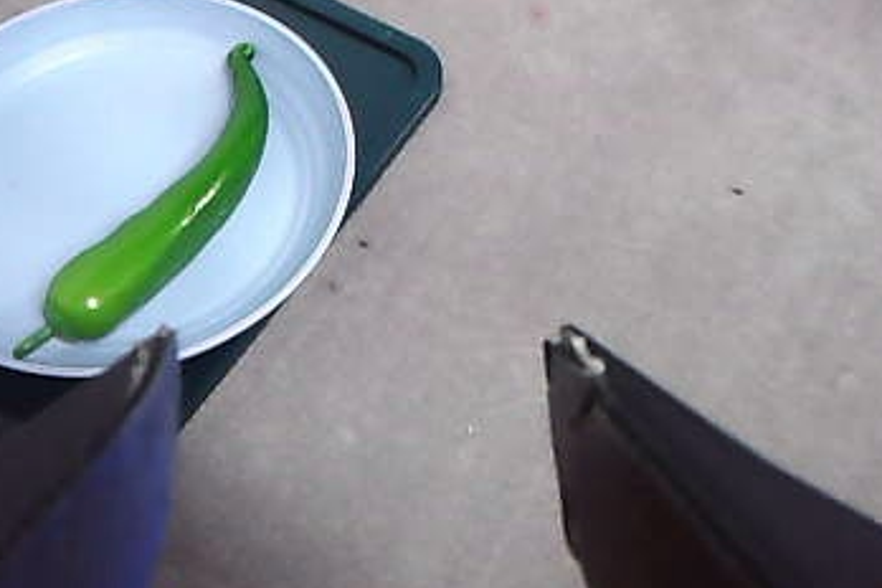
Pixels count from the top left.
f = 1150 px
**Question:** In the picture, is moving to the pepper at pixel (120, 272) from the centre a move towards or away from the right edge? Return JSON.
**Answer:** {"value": "away from"}

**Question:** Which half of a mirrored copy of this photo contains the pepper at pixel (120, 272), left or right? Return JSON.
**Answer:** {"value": "right"}

